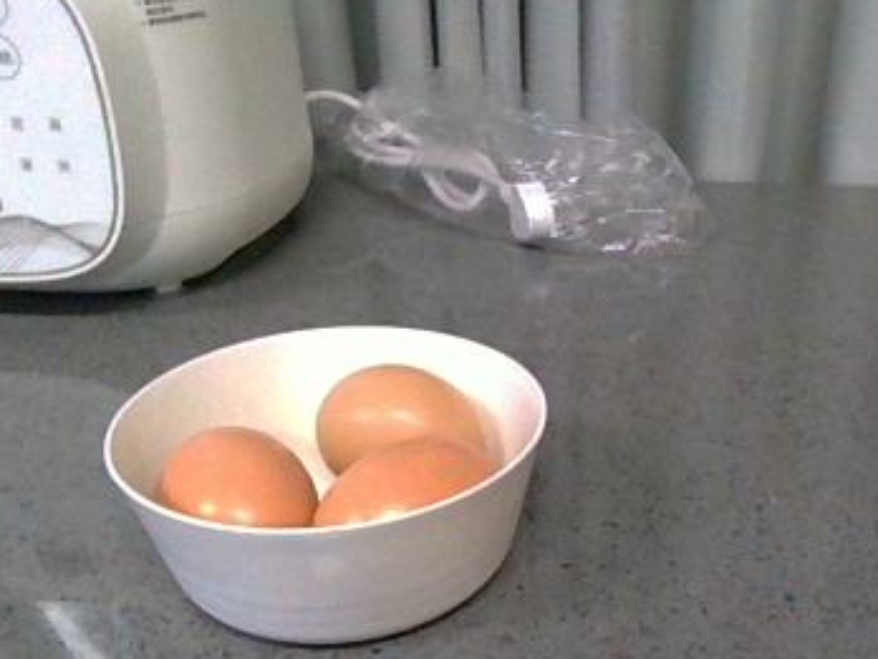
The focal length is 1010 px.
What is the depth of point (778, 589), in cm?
29.0
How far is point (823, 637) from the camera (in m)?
0.273
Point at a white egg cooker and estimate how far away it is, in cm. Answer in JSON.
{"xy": [44, 87], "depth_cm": 38.9}
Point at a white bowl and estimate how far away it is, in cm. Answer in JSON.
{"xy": [369, 579], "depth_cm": 24.2}
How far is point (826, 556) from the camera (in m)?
0.304
